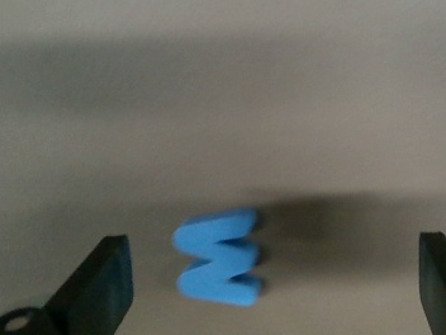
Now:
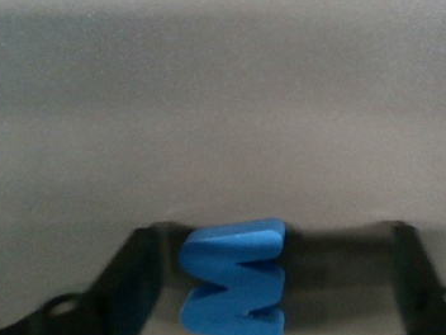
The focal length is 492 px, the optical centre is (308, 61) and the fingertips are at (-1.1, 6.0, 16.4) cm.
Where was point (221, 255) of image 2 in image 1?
[203, 236]
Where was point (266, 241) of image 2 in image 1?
[238, 223]
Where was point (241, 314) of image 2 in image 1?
[223, 280]
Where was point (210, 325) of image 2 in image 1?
[200, 290]
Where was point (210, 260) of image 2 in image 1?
[195, 240]
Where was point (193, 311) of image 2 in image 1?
[184, 280]
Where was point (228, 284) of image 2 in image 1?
[211, 257]
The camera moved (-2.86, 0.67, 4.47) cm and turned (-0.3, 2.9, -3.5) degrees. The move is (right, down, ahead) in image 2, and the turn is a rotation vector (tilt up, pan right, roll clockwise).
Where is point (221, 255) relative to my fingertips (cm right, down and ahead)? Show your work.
Match in image 1: (203, 236)
Lens distortion: small
Corrected for the turn = (203, 236) rotated by (0.3, -2.9, 3.5) degrees = (166, 228)
Shift in x = 166 − 221 = -55 px
Pixels from centre = 166 − 308 = -142 px
Depth = (focal length × move right − pixels from centre × move ahead) / shift = (492 × (-2.86) − (-142) × 4.47) / (-55) = (-1407.12 − (-634.74)) / (-55) = -772.38 / (-55) = 14.0 cm
Right of the camera = (x − centre x) × depth / focal length = (221 − 308) × 14.0 / 492 = -2.5 cm
Down from the camera = (y − centre y) × depth / focal length = (255 − 61) × 14.0 / 492 = 5.5 cm
From the fingertips = (right, down, depth) − fingertips = (-2.5, 5.5, 14.0) − (-1.1, 6.0, 16.4) = (-1.4, -0.5, -2.4) cm
Between the fingers? yes
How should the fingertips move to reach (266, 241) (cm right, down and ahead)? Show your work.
Match in image 1: (238, 223)
Lens distortion: small
Corrected for the turn = (238, 223) rotated by (0.3, -2.9, 3.5) degrees = (203, 216)
Shift in x = 203 − 266 = -63 px
Pixels from centre = 203 − 308 = -105 px
Depth = (focal length × move right − pixels from centre × move ahead) / shift = (492 × (-2.86) − (-105) × 4.47) / (-63) = (-1407.12 − (-469.35)) / (-63) = -937.77 / (-63) = 14.9 cm
Right of the camera = (x − centre x) × depth / focal length = (266 − 308) × 14.9 / 492 = -1.3 cm
Down from the camera = (y − centre y) × depth / focal length = (241 − 61) × 14.9 / 492 = 5.5 cm
From the fingertips = (right, down, depth) − fingertips = (-1.3, 5.5, 14.9) − (-1.1, 6.0, 16.4) = (-0.2, -0.5, -1.5) cm
Between the fingers? yes
